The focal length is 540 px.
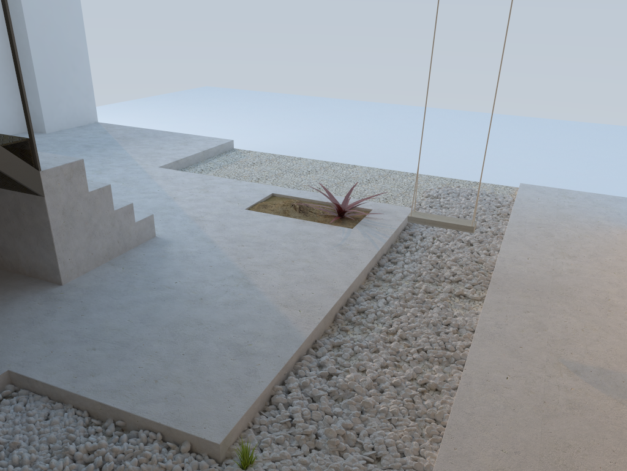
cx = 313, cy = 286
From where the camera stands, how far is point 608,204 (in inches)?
216

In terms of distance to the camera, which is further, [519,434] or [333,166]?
[333,166]

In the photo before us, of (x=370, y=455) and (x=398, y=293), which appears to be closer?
(x=370, y=455)

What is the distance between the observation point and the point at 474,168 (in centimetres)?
937

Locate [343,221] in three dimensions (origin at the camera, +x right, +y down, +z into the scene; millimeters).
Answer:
(258, -569, 4701)

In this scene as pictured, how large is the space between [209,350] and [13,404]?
93cm

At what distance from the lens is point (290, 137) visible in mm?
11150

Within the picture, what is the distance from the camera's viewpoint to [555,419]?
2522mm

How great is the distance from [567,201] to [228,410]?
4.55 meters

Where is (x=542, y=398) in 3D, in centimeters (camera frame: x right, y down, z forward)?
(113, 55, 266)

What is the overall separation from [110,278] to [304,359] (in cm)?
150

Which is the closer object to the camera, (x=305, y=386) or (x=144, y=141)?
(x=305, y=386)

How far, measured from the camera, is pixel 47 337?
9.48 ft

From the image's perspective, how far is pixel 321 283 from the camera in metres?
3.56

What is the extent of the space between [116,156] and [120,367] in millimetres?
4332

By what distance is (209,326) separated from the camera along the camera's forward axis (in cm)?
304

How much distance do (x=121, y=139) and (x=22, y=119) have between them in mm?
1414

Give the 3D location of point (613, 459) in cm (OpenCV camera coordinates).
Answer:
(128, 74, 230)

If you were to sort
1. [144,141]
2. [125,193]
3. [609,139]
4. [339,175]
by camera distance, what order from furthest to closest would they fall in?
1. [609,139]
2. [144,141]
3. [339,175]
4. [125,193]

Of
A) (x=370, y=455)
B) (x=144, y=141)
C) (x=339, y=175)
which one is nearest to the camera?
(x=370, y=455)

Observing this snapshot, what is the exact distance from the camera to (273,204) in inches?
194

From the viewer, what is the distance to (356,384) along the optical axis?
2.69m

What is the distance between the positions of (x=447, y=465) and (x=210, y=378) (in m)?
1.16
